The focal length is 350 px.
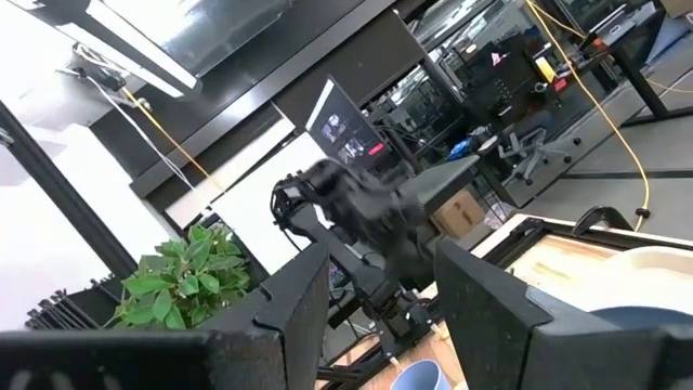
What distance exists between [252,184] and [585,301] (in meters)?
3.14

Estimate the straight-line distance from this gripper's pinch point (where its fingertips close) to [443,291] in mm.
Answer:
21

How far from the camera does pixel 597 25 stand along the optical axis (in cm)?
244.1

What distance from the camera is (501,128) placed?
2414 millimetres

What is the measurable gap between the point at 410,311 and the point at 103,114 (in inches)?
158.92

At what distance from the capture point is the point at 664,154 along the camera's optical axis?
2283 millimetres

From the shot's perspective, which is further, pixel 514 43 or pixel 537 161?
pixel 537 161

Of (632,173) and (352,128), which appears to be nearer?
(352,128)

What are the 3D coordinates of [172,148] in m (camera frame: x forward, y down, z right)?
(3.461, -0.457, -1.770)

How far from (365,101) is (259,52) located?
3.829 ft

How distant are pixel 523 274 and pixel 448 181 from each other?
0.52 m

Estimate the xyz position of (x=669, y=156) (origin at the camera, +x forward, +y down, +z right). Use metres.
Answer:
(2.224, -0.247, 2.042)

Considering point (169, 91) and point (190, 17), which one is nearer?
point (169, 91)

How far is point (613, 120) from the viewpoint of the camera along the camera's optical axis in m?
3.27

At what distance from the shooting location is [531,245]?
746mm

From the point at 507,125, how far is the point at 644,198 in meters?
0.89

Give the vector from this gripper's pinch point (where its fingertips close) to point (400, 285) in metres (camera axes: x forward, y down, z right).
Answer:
(0.643, 0.175, 0.095)

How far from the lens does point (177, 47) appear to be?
3.19 m

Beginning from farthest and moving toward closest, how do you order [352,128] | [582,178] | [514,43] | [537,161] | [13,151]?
[537,161]
[582,178]
[514,43]
[352,128]
[13,151]

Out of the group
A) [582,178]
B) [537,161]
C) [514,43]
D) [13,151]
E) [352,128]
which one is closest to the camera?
[13,151]

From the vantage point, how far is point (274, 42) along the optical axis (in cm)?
350.3

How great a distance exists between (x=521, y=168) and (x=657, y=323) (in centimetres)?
341.8

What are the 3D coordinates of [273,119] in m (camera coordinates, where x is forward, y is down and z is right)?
(3.485, -0.748, -0.772)

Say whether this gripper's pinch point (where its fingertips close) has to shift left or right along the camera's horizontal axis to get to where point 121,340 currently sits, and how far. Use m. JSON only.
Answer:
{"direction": "left", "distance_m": 0.033}

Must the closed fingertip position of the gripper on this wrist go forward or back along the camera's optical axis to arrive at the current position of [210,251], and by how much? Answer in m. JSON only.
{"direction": "forward", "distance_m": 0.426}

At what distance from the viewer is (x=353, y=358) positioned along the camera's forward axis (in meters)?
0.84

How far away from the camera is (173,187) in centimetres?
347.9
